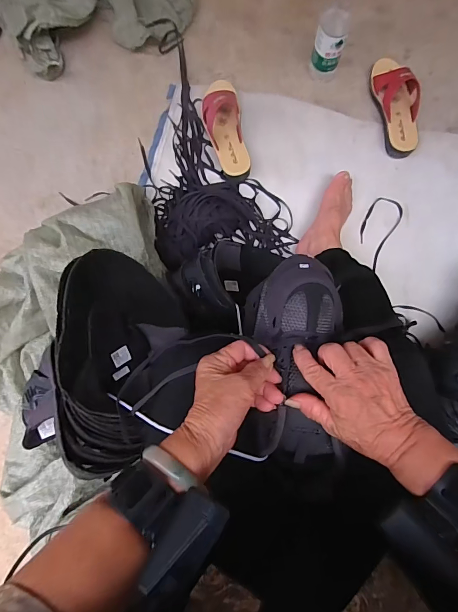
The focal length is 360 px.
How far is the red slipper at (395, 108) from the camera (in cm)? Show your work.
Opposite edges: (394, 60), (394, 158)
Actual size parallel to the image plane ≈ 21.7 cm
Size in the image = 158 - 60 = 98 px
Depth = focal length × actual size / size in the image = 360 × 21.7 / 98 = 79.7 cm
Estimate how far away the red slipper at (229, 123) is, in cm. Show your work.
Opposite edges: (215, 81), (234, 177)
Actual size parallel to the image plane ≈ 21.2 cm
Size in the image = √((234 - 215)² + (177 - 81)²) = 98 px
Depth = focal length × actual size / size in the image = 360 × 21.2 / 98 = 77.9 cm
